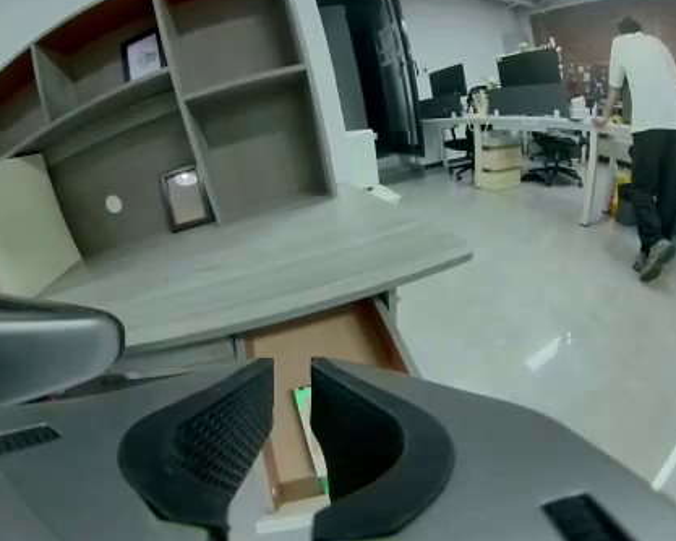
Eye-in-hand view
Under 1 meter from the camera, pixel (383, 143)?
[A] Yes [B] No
B
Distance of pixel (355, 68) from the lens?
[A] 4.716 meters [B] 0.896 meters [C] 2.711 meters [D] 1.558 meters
C
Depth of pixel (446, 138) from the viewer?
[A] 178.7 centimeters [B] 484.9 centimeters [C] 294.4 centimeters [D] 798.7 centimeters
C
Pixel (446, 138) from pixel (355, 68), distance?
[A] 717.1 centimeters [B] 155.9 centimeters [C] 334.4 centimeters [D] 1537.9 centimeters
B
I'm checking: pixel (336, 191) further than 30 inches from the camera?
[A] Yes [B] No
B
